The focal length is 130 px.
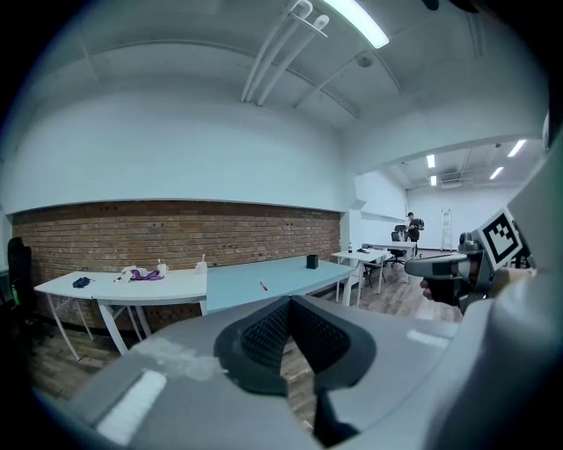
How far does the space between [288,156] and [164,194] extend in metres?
1.399

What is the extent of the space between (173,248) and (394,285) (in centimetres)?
343.2

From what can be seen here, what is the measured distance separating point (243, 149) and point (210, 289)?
4.361 feet

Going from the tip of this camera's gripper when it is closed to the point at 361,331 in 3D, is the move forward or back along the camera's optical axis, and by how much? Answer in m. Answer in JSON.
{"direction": "back", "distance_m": 0.057}

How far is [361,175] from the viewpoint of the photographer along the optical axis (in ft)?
6.812

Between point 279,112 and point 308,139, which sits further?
point 308,139

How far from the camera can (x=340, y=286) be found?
2.166 m

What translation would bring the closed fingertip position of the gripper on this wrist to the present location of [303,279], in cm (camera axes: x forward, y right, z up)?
(83.0, 13.2, -32.1)

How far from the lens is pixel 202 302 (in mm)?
667

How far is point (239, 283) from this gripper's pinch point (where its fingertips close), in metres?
0.894

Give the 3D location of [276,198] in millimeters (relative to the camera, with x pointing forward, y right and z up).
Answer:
(1460, -81, 344)

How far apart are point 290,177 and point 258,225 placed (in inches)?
27.34

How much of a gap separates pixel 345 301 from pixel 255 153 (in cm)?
179.6

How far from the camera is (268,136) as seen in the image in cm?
140.5

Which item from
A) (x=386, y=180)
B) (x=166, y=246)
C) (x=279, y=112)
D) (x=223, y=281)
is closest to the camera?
(x=223, y=281)

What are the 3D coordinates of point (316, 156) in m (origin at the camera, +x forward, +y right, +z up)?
(1.796, 0.475, 1.066)

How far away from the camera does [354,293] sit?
1981 millimetres

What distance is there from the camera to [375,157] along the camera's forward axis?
1.657 metres

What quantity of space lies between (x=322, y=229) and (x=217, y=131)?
1.864 meters

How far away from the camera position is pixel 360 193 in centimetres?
201.5

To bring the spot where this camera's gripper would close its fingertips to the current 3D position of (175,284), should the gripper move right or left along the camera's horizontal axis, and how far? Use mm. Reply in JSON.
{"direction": "left", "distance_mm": 766}

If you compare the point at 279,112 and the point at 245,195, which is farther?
the point at 279,112

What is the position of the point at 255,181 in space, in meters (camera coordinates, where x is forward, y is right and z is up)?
(1.332, -0.296, 0.498)

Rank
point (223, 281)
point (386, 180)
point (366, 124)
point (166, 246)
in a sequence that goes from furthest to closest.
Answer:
point (386, 180)
point (366, 124)
point (166, 246)
point (223, 281)

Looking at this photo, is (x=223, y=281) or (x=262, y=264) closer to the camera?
(x=223, y=281)

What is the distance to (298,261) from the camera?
1.475m

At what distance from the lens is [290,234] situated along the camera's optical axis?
1.710 metres
